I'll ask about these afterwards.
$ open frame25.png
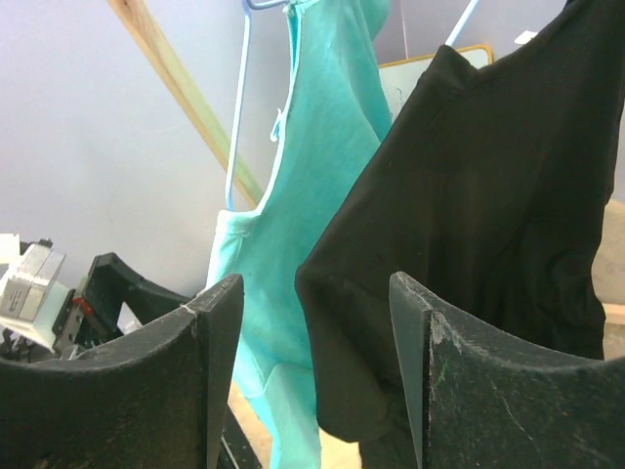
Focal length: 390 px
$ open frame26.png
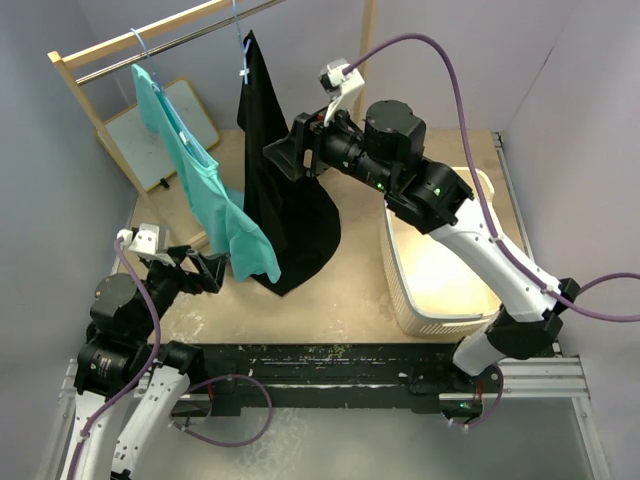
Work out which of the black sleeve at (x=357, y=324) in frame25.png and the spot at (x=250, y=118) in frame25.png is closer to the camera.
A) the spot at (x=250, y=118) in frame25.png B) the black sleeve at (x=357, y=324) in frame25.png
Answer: B
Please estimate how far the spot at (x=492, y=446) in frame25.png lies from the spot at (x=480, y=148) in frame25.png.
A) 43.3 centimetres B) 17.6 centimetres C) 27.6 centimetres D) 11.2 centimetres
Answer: C
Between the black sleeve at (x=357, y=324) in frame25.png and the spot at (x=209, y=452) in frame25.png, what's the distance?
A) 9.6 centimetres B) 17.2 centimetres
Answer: B
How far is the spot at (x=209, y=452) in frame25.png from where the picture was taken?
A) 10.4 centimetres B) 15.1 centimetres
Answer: A
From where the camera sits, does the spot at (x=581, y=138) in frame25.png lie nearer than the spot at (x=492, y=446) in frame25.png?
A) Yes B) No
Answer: B
